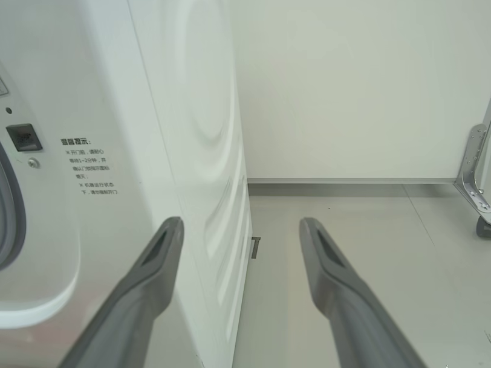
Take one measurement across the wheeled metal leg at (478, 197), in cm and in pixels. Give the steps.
Physical span ≈ 25.5 cm
Opposite edges: (467, 139), (486, 237)
Apparent span = √((486 − 467)² + (237 − 139)²) = 100 px
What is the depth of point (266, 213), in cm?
92.4
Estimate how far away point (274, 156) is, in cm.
85.8
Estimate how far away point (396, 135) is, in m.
0.768
